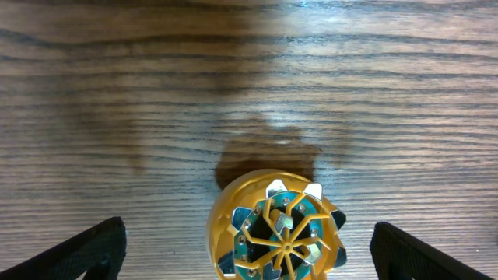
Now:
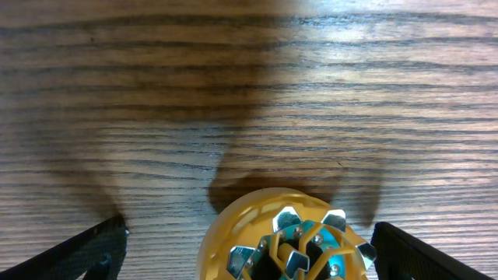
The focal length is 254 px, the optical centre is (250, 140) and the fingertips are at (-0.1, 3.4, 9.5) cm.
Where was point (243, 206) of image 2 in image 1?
[242, 183]
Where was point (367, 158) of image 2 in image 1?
[343, 146]
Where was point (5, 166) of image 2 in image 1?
[55, 150]
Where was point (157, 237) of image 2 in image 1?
[171, 210]
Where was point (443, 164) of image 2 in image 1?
[404, 151]
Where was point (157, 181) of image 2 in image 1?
[174, 163]
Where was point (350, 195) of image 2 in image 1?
[330, 176]
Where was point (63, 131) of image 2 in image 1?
[103, 121]
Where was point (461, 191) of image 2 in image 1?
[420, 174]
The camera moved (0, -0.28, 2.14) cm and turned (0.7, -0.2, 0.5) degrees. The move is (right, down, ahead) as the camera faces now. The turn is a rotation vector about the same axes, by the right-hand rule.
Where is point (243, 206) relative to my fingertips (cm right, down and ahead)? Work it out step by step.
Same point in image 1: (242, 183)
Lens distortion: small
With the camera's turn undone = (242, 183) rotated by (-0.7, 0.2, -0.5) degrees = (243, 186)
Parallax in y = 186 - 206 = -20 px
Pixels from centre = 186 - 140 = 46 px
Depth = (focal length * move down - pixels from centre * move ahead) / parallax = (254 * (-0.28) - 46 * 2.14) / (-20) = (-71.12 - 98.44) / (-20) = -169.56 / (-20) = 8.5 cm
Right of the camera = (x - centre x) * depth / focal length = (243 - 250) * 8.5 / 254 = -0.2 cm
Down from the camera = (y - centre y) * depth / focal length = (206 - 140) * 8.5 / 254 = 2.2 cm
Offset = (right, down, depth) - fingertips = (-0.2, 2.2, 8.5) - (-0.1, 3.4, 9.5) = (-0.1, -1.2, -1.0) cm
Would the fingertips close on that exact spot? maybe
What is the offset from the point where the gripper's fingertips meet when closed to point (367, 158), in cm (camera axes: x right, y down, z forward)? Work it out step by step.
Same point in image 1: (343, 146)
Lens distortion: small
With the camera's turn undone = (343, 146) rotated by (-0.7, 0.2, -0.5) degrees = (344, 148)
Parallax in x = 344 - 367 = -23 px
Pixels from centre = 344 - 250 = 94 px
Depth = (focal length * move right - pixels from centre * move ahead) / parallax = (254 * 0 - 94 * 2.14) / (-23) = (0 - 201.16) / (-23) = -201.16 / (-23) = 8.7 cm
Right of the camera = (x - centre x) * depth / focal length = (367 - 250) * 8.7 / 254 = 4.0 cm
Down from the camera = (y - centre y) * depth / focal length = (158 - 140) * 8.7 / 254 = 0.6 cm
Offset = (right, down, depth) - fingertips = (4.0, 0.6, 8.7) - (-0.1, 3.4, 9.5) = (4.1, -2.8, -0.8) cm
Would the fingertips close on that exact spot? no
